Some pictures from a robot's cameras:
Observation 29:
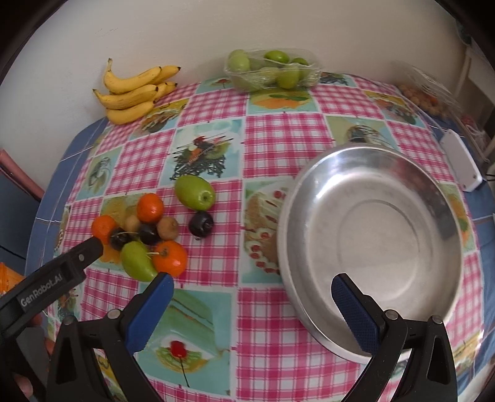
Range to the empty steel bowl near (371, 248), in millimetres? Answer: 171 mm
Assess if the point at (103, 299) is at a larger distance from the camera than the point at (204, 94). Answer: Nope
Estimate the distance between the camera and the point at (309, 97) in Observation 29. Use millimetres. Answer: 280 mm
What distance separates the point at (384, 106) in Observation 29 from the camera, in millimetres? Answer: 258 mm
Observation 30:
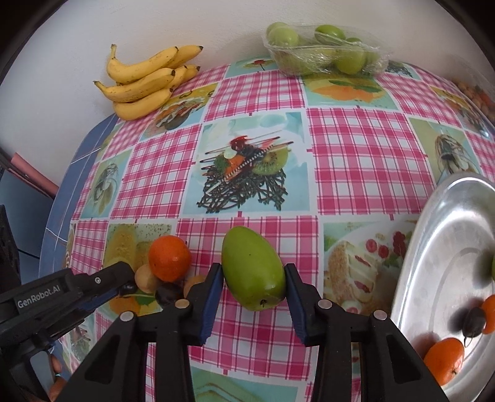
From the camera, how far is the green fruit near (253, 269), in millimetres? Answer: 98 mm
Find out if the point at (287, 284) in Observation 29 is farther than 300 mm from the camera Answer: Nope
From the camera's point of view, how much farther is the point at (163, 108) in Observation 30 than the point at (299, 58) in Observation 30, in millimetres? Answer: 105 mm
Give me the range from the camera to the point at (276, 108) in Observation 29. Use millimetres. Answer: 274 mm
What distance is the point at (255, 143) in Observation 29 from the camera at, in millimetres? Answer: 249 mm
